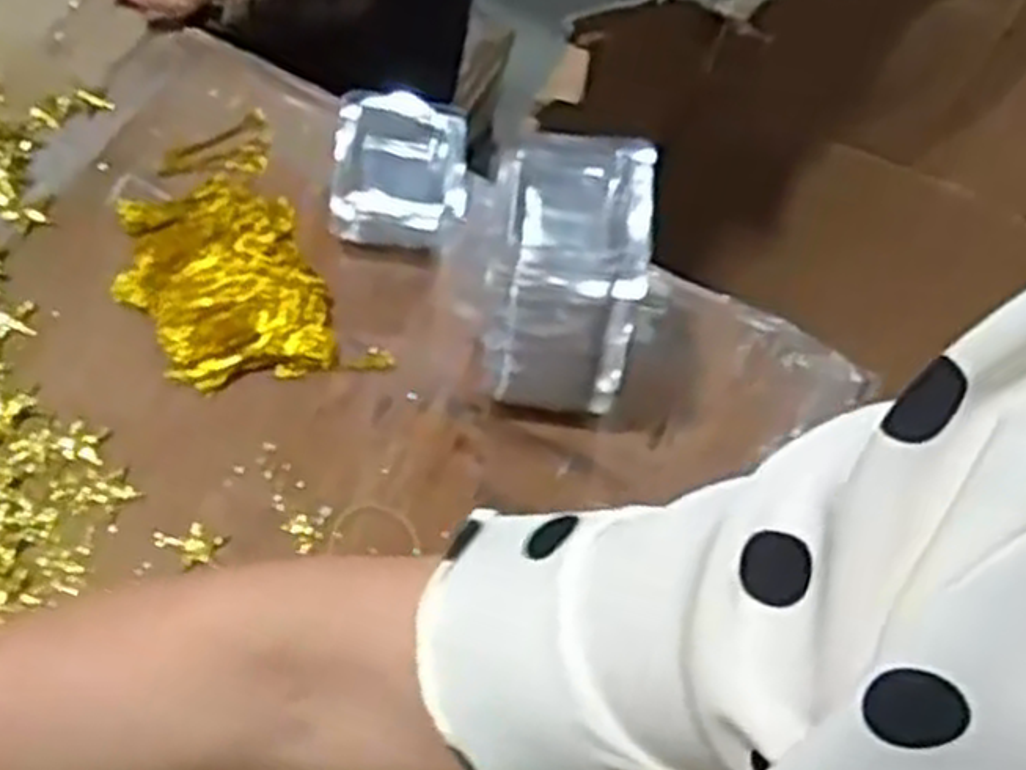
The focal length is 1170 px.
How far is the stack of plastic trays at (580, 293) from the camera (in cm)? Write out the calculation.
Opposite edges: (582, 137), (556, 418)
Actual size ≈ 16.2 cm
Size in pixels = √((582 − 556)² + (418 − 137)²) = 282 px
Distance = focal length × actual size ÷ size in pixels = 1170 × 16.2 ÷ 282 = 67.2 cm
